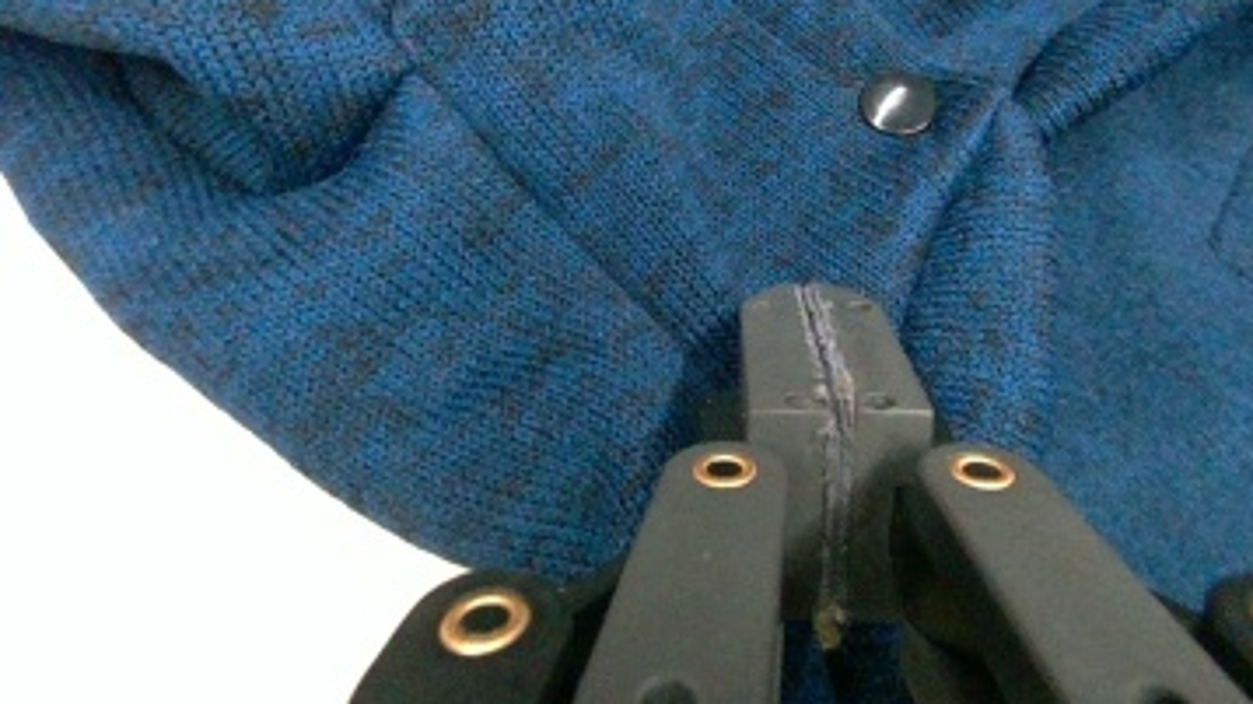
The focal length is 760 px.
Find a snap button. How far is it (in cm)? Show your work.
Position in the image: (897, 103)
Edge pixels: (862, 105), (936, 105)
Size in the image = 936 - 862 = 74 px
Real size ≈ 1.2 cm
Distance = focal length × real size / size in the image = 760 × 1.2 / 74 = 12.3 cm
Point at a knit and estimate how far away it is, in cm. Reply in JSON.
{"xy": [523, 145], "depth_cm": 12.1}
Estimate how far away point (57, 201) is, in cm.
11.2
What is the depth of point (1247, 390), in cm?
11.9
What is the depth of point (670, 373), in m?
0.10
